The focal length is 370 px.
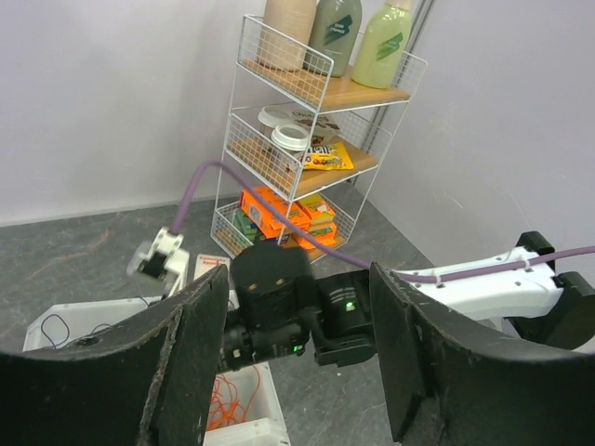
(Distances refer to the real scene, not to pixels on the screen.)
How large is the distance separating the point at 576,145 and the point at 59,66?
39.84 inches

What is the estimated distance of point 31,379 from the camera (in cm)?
4.5

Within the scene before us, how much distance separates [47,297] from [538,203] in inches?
40.19

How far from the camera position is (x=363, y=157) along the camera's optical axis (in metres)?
0.820

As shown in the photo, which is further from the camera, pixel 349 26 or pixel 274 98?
pixel 274 98

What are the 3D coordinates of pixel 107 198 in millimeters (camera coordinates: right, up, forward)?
(-452, 59, 835)

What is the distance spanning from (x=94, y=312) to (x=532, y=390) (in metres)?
0.648

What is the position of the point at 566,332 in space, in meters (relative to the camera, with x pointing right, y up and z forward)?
(0.267, -0.110, 0.365)

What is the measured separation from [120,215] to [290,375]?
52.9cm

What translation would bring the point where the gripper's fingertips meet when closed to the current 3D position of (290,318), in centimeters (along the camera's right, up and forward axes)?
(-0.9, -6.3, 17.1)

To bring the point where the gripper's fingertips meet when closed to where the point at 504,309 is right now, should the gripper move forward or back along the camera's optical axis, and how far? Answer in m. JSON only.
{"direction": "forward", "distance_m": 0.210}

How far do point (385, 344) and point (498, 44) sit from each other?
95.7cm

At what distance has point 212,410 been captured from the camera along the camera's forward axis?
56.4 cm

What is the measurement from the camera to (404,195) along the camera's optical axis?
112.1 centimetres

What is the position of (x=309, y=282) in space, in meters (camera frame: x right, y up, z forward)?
(0.005, -0.048, 0.299)

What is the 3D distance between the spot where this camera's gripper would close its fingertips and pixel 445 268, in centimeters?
26.8

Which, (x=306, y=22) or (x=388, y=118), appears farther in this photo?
(x=388, y=118)

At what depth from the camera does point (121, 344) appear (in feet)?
0.228

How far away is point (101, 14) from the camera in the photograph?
0.621 metres

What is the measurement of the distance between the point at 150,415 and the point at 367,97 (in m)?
0.651

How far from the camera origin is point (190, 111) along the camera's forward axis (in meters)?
0.816

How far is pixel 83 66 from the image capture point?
0.653 m

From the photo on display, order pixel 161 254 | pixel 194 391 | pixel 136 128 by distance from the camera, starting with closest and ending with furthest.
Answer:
1. pixel 194 391
2. pixel 161 254
3. pixel 136 128

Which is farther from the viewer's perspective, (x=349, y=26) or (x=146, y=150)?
(x=146, y=150)

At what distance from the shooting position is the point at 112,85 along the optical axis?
2.286 ft

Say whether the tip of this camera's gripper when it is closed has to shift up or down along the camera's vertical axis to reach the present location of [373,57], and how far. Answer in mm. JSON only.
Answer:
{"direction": "up", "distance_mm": 326}

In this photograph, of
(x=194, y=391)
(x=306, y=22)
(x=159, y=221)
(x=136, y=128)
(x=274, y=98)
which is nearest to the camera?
(x=194, y=391)
